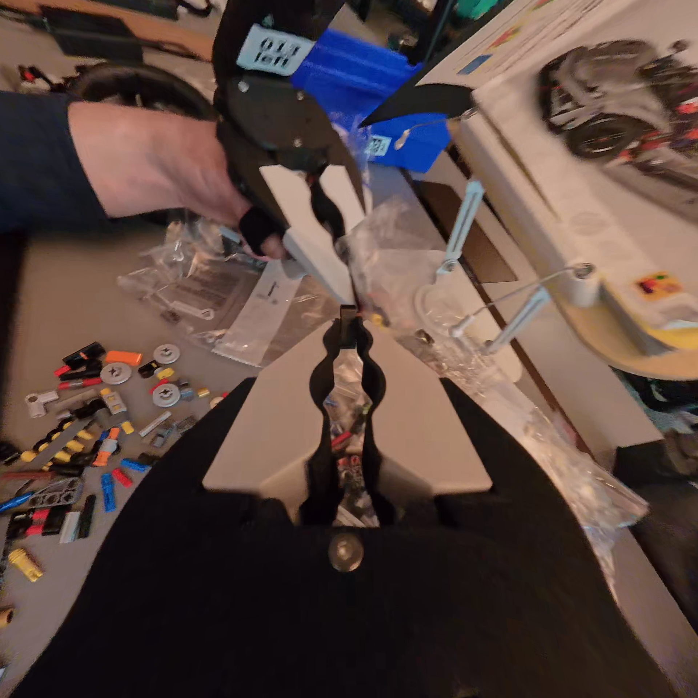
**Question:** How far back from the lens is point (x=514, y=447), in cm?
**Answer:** Its depth is about 7.3 centimeters.

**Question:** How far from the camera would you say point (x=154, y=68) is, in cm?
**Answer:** 33.3 centimeters, roughly.

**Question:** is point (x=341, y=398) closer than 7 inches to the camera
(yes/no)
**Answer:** no

